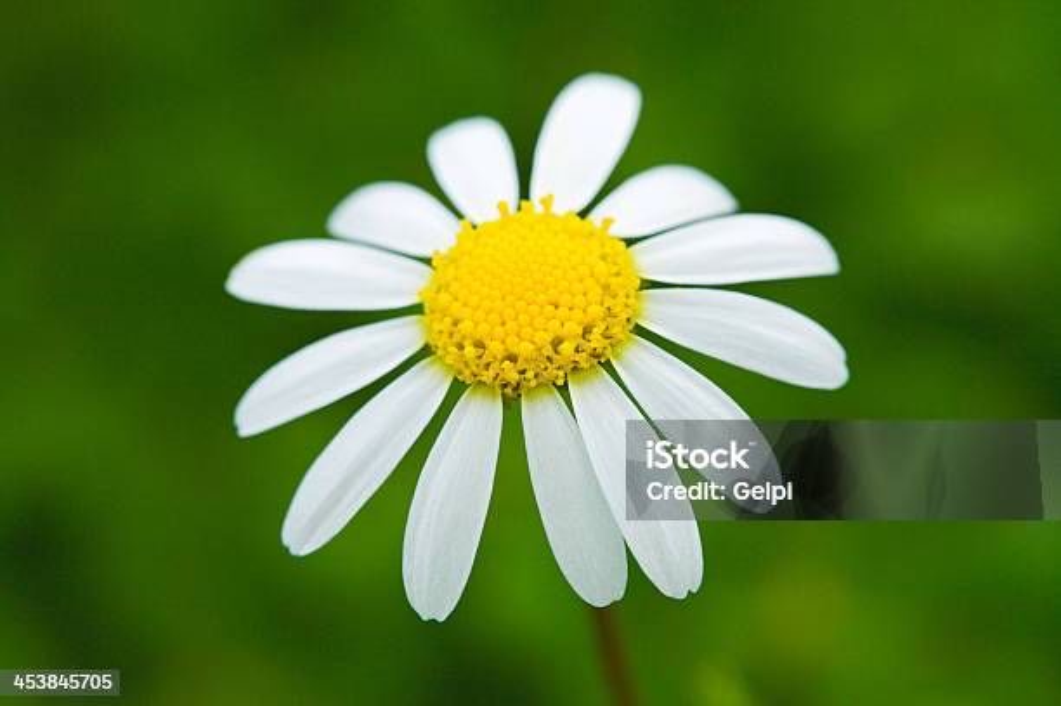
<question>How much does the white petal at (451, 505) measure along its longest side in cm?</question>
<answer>1.0</answer>
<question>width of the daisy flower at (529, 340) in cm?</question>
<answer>2.7</answer>
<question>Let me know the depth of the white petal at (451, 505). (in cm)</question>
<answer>7.5</answer>
